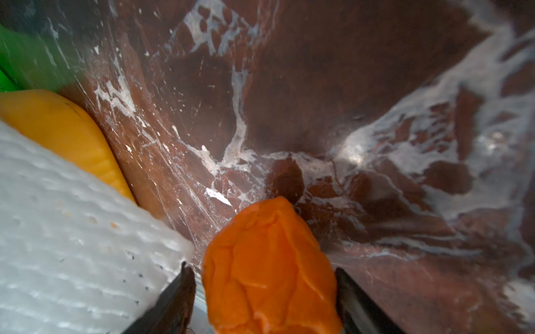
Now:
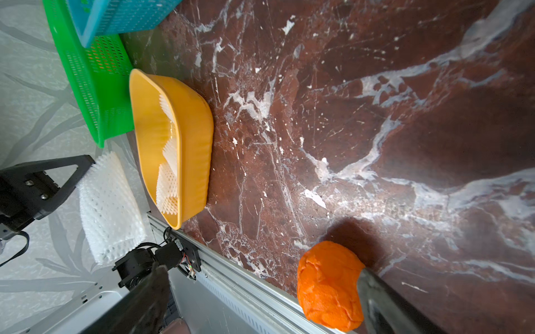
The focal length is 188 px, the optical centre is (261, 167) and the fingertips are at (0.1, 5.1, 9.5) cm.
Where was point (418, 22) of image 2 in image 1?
out of view
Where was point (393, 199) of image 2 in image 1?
[282, 180]
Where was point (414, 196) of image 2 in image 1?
[300, 171]
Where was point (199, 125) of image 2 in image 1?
[74, 142]
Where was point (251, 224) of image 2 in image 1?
[186, 235]
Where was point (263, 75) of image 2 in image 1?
[104, 55]
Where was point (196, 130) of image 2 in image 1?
[70, 149]
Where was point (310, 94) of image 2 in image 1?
[152, 64]
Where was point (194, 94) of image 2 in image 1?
[59, 104]
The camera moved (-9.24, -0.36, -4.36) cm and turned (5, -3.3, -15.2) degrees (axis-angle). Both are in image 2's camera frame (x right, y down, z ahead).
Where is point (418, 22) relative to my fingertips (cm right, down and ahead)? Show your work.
In image 1: out of view, so can't triangulate
Depth: about 11.8 cm
Right of the camera: about 9.9 cm
Down from the camera: about -8.5 cm
Offset = (right, down, depth) - fingertips = (9.9, -8.5, 11.8) - (0.1, 5.1, 9.5) = (9.8, -13.6, 2.3) cm
Between the fingers? no
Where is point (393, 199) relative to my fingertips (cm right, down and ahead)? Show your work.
In image 1: (282, 180)
Lens distortion: small
Corrected for the turn = (282, 180) rotated by (-5, 3.3, 15.2) degrees = (287, 203)
Disparity in x = 287 - 393 = -106 px
Pixels from centre = 287 - 261 = 26 px
Depth = (focal length * move right - pixels from centre * move ahead) / disparity = (188 * (-9.24) - 26 * (-4.36)) / (-106) = (-1737.12 - (-113.36)) / (-106) = -1623.76 / (-106) = 15.3 cm
Right of the camera: about 10.7 cm
Down from the camera: about 2.4 cm
Offset = (right, down, depth) - fingertips = (10.7, 2.4, 15.3) - (0.1, 5.1, 9.5) = (10.6, -2.7, 5.8) cm
Between the fingers? no
